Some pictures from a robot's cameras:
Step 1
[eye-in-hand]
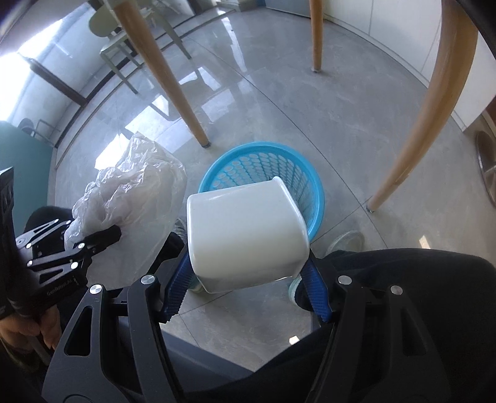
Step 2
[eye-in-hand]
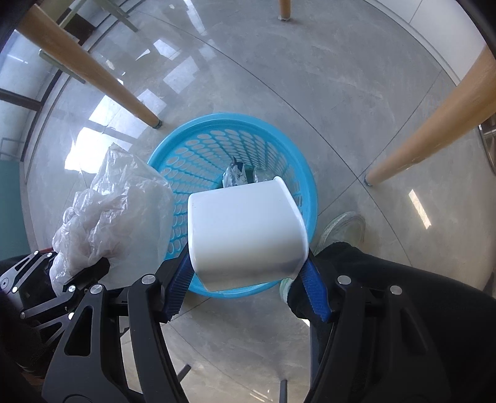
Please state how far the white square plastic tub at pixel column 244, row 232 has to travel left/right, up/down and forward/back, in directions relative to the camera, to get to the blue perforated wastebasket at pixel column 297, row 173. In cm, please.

Right 6.7 cm, up 4.8 cm and forward 15.3 cm.

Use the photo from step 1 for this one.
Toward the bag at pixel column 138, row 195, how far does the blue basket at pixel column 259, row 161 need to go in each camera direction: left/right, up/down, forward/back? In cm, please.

Left 12.7 cm, down 8.5 cm and back 31.5 cm.

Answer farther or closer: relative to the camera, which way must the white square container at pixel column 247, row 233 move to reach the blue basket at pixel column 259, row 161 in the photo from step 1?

Farther.

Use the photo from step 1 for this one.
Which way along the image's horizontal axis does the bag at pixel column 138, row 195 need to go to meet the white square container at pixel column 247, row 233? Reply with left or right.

Right.

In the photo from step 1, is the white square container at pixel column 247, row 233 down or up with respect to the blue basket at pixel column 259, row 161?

Down.

